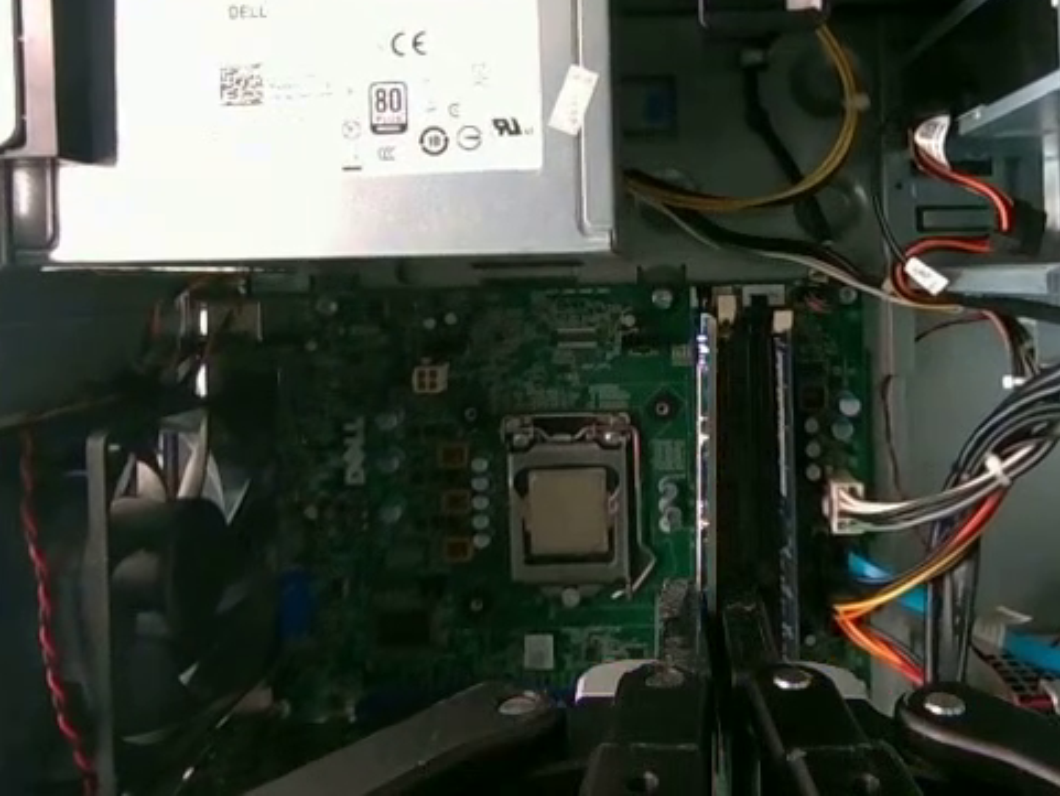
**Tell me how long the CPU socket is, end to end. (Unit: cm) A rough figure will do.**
7 centimeters.

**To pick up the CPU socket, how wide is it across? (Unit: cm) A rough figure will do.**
5 centimeters.

